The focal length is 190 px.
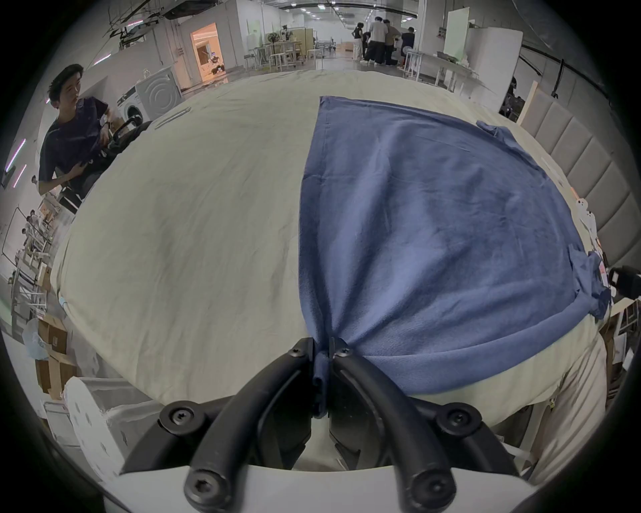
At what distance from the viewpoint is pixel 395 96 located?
0.363 m

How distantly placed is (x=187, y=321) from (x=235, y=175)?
0.175m

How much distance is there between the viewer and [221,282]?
5.74 inches

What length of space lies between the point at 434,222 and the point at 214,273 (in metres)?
0.209

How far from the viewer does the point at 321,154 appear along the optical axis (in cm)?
21.7

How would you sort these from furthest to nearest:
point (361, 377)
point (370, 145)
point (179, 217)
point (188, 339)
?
point (370, 145)
point (179, 217)
point (188, 339)
point (361, 377)

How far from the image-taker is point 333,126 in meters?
0.253

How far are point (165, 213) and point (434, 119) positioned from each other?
1.703 ft

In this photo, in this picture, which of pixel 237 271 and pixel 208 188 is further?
pixel 208 188

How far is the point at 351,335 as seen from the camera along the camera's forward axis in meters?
0.121

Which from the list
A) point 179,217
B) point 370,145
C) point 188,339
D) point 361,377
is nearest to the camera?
point 361,377

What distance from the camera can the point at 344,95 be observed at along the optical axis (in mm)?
348

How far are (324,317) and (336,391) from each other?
2.15 inches

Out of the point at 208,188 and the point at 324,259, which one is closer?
the point at 324,259

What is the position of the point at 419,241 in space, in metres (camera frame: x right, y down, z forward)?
(0.086, -0.014, 0.152)

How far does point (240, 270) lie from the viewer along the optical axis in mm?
150

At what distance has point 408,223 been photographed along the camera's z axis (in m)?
0.164

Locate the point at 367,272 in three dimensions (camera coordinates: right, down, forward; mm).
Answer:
(35, 11, 141)

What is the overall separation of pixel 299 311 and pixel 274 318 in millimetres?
20

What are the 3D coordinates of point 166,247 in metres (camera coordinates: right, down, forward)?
(-0.169, -0.011, 0.164)

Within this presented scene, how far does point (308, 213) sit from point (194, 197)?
0.492 feet

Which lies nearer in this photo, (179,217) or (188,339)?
(188,339)

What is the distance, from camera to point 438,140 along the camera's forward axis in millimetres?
245
